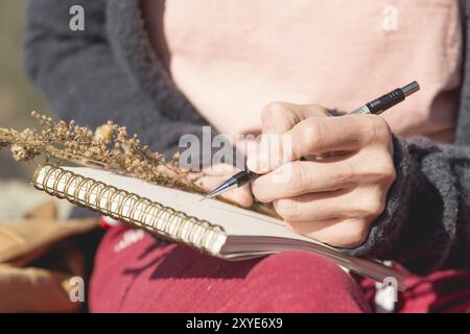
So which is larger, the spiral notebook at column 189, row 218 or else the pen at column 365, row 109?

spiral notebook

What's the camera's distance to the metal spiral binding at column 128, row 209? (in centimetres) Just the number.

61.5

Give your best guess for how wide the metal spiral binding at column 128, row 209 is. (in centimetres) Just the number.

1.7

